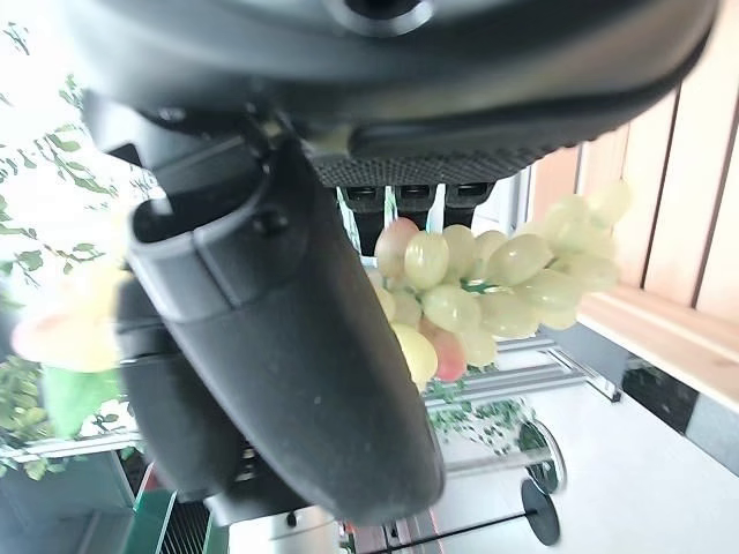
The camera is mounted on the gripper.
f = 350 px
Is the surface at (547,117) nearer than 3 centimetres to the camera or not? (Y/N)
N

Which sits further from the lens, the surface at (422,206) or the surface at (542,149)?
The surface at (422,206)

Which lies at a shorter distance from the camera: the surface at (531,107) or the surface at (307,409)?
The surface at (531,107)

Tell me the distance between the surface at (543,314) and the surface at (307,409). Roughly is fine. Spell it out.
Ten centimetres

Distance of the surface at (543,314) from the lens? Roughly is fine. Spell it out.
Thirteen centimetres

